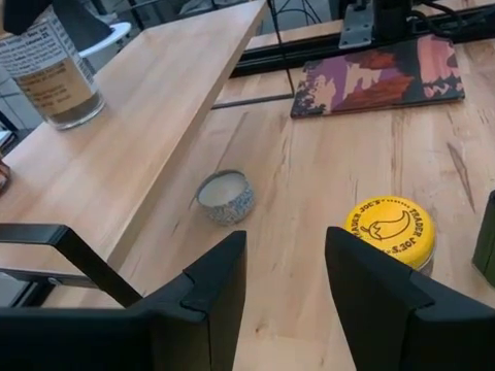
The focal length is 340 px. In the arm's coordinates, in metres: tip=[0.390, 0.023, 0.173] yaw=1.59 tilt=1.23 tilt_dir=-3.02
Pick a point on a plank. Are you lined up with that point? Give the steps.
Plank: at (137, 113)
Spot straight below the gripper: below the picture
Gap right in the picture ~ -0.125 m
Gap up in the picture ~ 0.191 m
Picture right, in the arm's axes = (cos(yaw), sin(yaw)) = (cos(1.59), sin(1.59)) = (-0.019, 1.000)
Picture up, in the arm's axes = (-sin(yaw), cos(yaw)) = (-1.000, -0.019)
Move = gap right * picture right + gap up * picture up = -0.125 * (-0.019, 1.000) + 0.191 * (-1.000, -0.019) = (-0.189, -0.129) m
Goal = tip + move = (0.390, 0.023) + (-0.189, -0.129) = (0.201, -0.106) m
Distance to move = sqrt((-0.189)**2 + (-0.129)**2) = 0.229 m
Lined up (within 0.02 m)? 0.229 >= 0.02, so no
